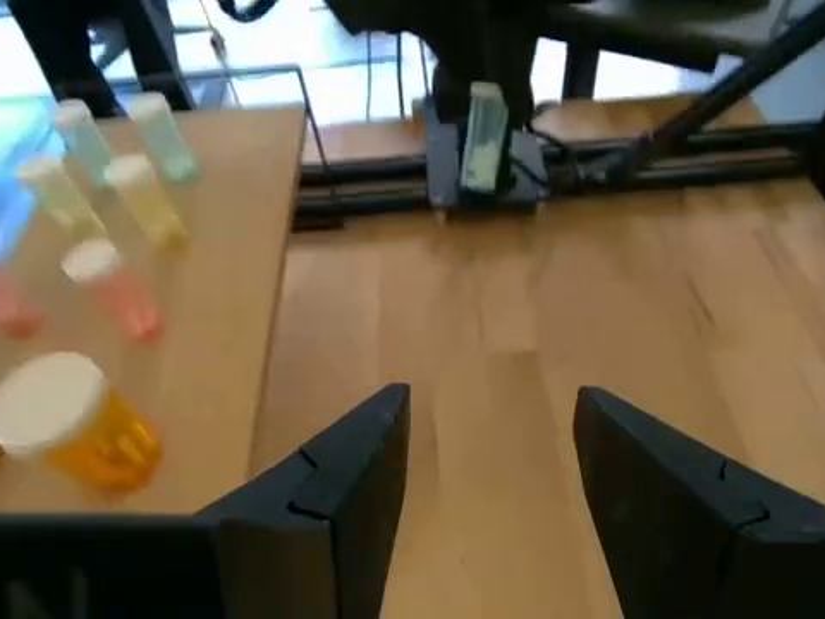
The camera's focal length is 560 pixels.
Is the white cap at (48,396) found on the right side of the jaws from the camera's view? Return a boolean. False
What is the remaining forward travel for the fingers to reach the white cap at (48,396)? 11.6 centimetres forward.
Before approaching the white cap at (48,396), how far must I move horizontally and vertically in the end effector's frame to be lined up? 18.3 centimetres left, 5.9 centimetres down.
